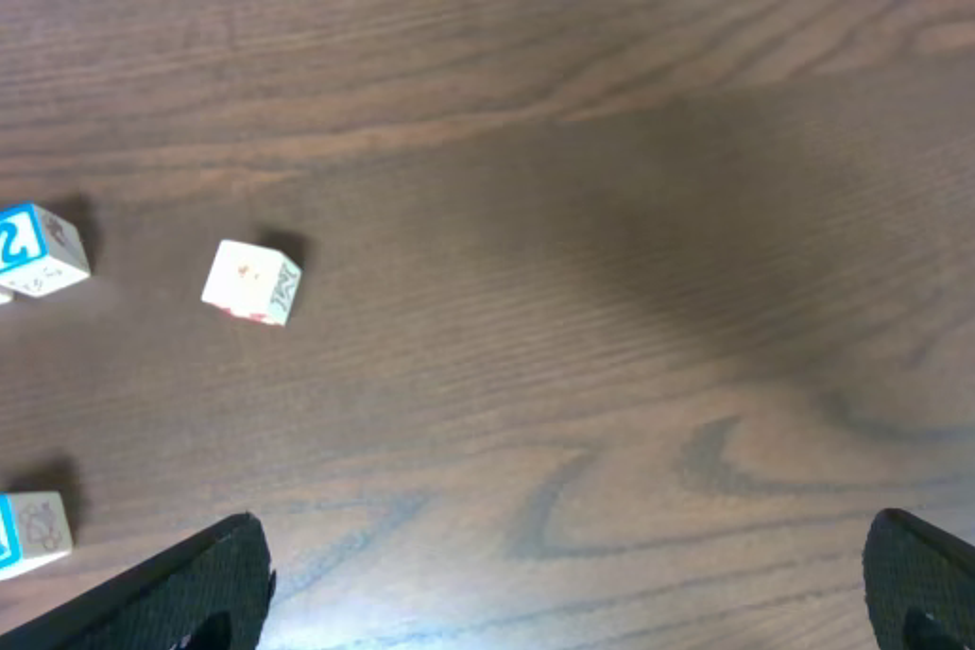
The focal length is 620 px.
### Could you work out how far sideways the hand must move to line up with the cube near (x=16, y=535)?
Looks like 22.6 centimetres to the left.

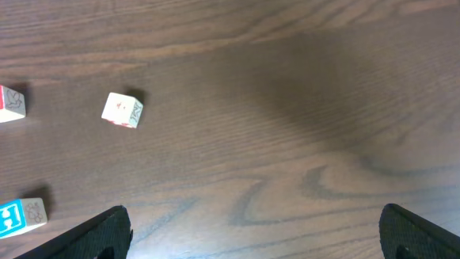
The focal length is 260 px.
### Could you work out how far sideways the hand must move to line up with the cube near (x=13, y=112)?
Looks like 26.8 centimetres to the left.

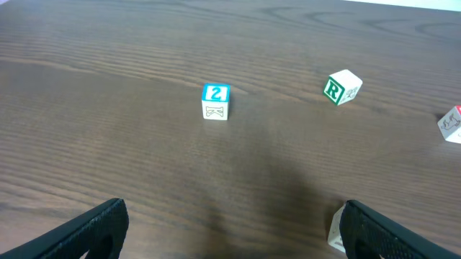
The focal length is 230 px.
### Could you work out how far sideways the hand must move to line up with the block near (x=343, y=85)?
Looks like 13.4 centimetres to the right.

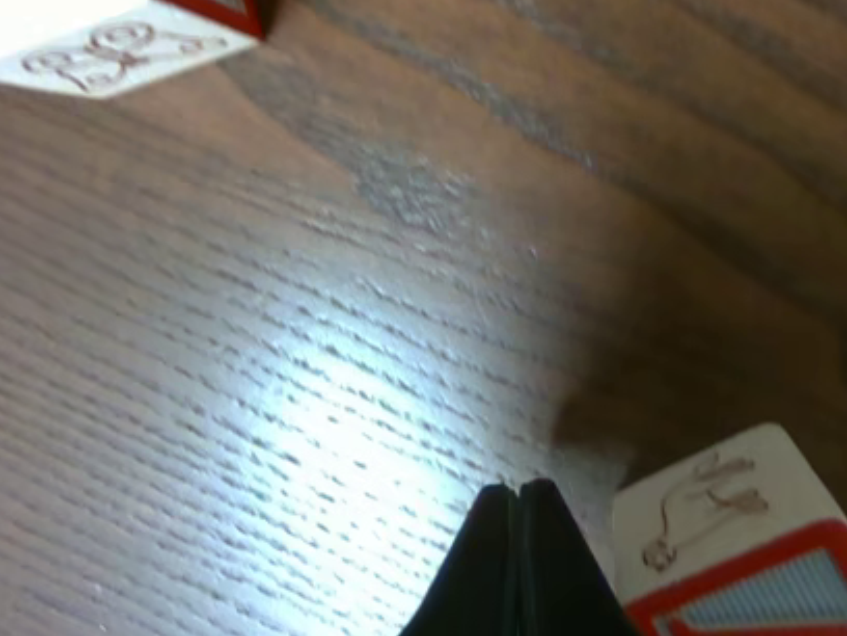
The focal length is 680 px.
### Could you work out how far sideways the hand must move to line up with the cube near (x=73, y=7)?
Looks like 4.9 centimetres to the left.

